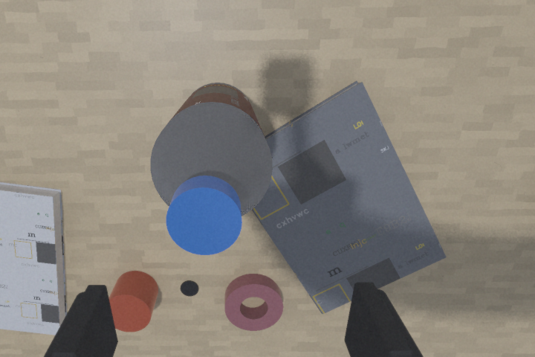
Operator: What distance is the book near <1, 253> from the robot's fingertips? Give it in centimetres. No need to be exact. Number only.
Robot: 36
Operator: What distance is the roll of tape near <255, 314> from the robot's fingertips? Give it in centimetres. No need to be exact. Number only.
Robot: 32
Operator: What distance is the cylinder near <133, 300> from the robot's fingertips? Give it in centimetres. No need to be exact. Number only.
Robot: 28
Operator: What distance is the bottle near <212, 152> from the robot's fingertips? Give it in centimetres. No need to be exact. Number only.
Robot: 8
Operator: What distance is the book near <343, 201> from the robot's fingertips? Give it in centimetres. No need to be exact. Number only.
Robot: 27
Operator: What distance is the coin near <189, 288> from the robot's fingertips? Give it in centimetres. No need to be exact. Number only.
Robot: 31
